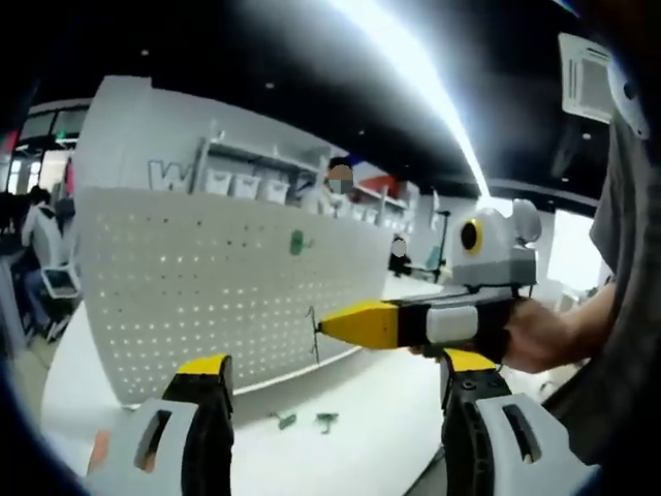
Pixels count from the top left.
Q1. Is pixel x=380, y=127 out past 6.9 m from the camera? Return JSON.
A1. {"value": false}

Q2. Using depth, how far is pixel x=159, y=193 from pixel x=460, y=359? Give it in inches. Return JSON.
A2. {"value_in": 13.6}

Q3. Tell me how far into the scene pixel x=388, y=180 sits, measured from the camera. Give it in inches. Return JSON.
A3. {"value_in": 178.0}

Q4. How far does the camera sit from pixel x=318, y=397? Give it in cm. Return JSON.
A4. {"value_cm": 39.7}

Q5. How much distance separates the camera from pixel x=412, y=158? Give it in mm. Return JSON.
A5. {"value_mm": 3666}

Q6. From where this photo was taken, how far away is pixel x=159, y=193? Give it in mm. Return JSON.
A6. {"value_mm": 214}

